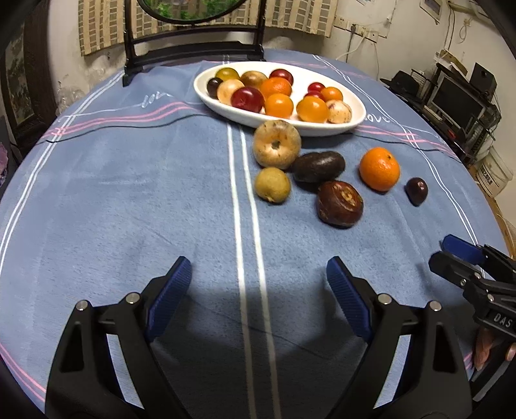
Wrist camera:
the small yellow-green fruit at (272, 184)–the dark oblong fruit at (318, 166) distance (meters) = 0.039
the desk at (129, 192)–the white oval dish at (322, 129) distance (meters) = 0.195
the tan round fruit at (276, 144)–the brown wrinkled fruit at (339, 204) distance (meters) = 0.075
